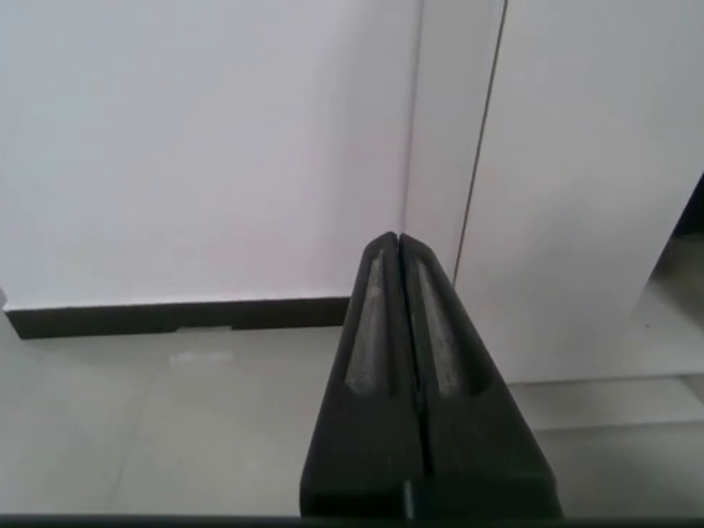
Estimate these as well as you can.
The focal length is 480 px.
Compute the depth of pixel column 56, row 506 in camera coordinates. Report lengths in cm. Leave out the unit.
54.9
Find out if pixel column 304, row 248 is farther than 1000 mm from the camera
nope
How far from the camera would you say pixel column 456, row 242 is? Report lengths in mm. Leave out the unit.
442
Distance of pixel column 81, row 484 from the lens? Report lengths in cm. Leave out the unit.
56.6
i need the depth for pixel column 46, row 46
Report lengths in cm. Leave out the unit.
51.6
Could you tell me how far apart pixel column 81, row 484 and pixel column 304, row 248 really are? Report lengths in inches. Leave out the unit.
16.1
